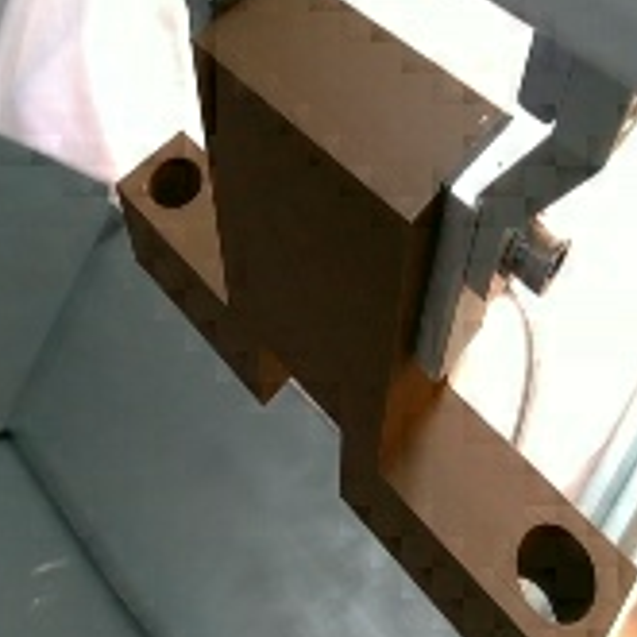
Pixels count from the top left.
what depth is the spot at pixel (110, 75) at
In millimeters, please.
637
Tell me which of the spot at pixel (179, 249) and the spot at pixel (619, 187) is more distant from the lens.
spot at pixel (619, 187)
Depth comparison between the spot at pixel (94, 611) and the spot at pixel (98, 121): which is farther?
spot at pixel (98, 121)
